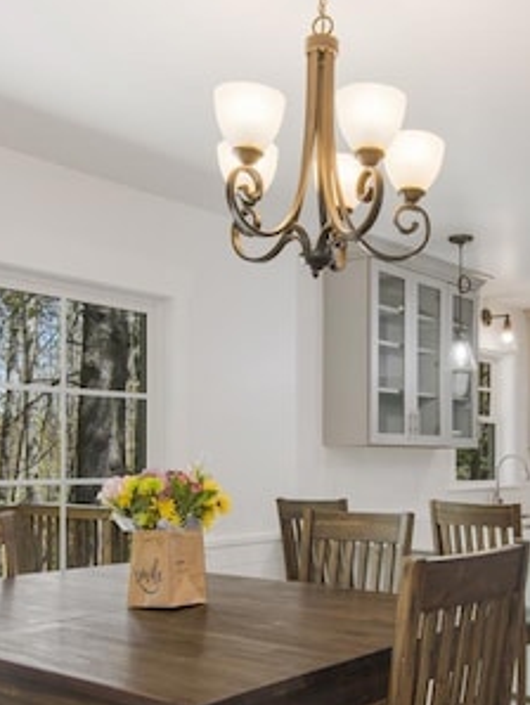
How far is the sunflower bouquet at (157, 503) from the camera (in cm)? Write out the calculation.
Edge pixels: (100, 501), (229, 496)
Physical size ≈ 29.9 cm
Size in pixels = sqrt((229 - 100)^2 + (501 - 496)^2) = 129 px
Focal length ≈ 860 px
Depth = focal length * physical size / size in pixels = 860 * 29.9 / 129 = 199.3 cm
